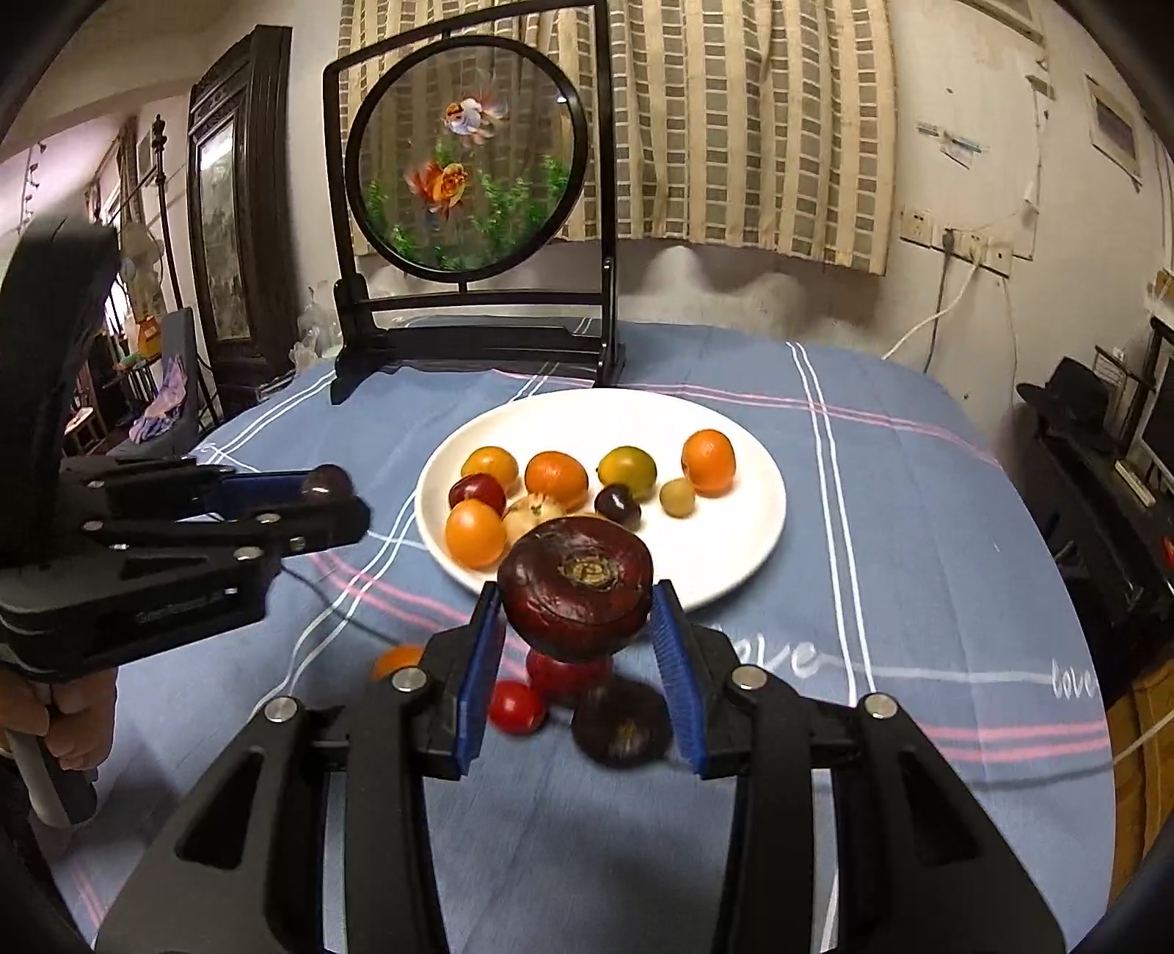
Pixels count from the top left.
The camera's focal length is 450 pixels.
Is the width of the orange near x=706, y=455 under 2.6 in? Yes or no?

Yes.

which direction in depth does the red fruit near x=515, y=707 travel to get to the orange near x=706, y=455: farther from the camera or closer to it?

farther

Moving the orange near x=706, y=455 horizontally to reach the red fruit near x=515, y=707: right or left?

left

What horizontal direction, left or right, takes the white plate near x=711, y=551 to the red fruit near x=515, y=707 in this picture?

left

